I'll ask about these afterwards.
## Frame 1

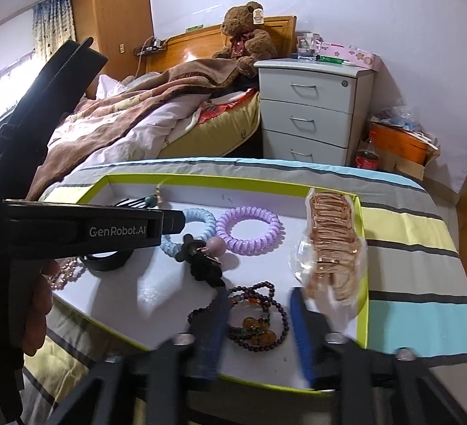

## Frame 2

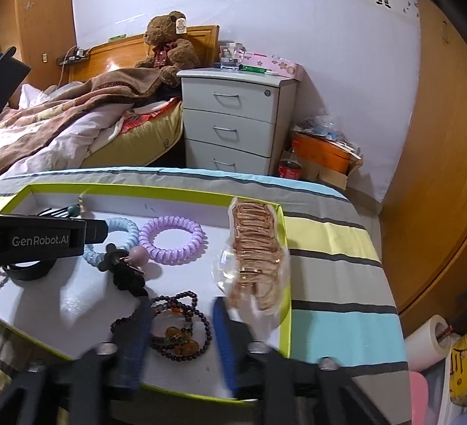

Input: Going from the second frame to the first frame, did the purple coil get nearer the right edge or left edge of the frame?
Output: right edge
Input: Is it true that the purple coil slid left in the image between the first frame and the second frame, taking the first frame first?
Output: yes
